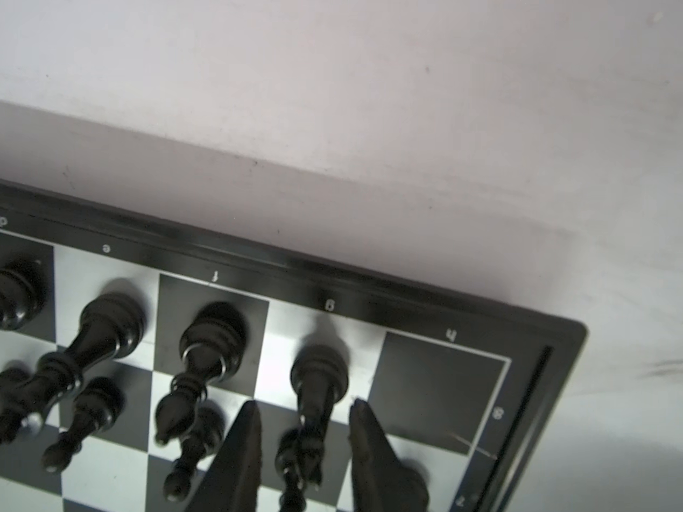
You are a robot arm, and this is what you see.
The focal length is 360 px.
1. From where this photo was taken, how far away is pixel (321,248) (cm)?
about 12.5 cm
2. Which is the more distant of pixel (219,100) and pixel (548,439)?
pixel (548,439)
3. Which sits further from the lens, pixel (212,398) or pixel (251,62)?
pixel (212,398)
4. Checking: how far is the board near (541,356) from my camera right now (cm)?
about 11.3 cm
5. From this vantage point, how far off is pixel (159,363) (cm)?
about 12.0 cm
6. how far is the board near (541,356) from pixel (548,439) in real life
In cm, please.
about 5.5 cm
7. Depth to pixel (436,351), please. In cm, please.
about 11.4 cm
